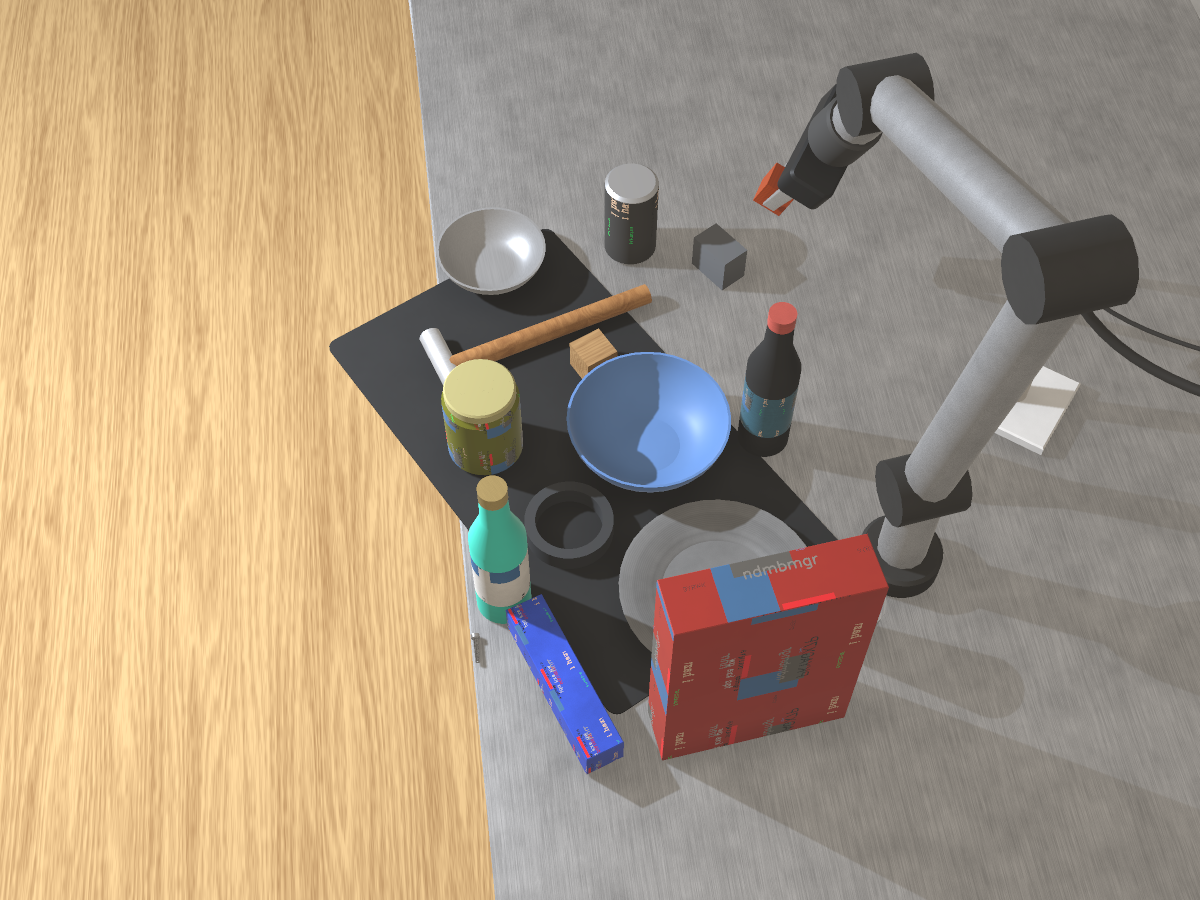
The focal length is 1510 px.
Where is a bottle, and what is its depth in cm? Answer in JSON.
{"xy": [498, 552], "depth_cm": 152.0}
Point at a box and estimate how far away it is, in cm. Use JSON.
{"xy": [565, 684], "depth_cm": 156.1}
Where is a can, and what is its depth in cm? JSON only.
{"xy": [631, 213], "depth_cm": 183.8}
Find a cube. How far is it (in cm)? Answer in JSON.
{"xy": [590, 352], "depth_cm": 179.4}
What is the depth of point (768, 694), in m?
1.482
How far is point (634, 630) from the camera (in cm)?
162.2
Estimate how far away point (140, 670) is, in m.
2.525
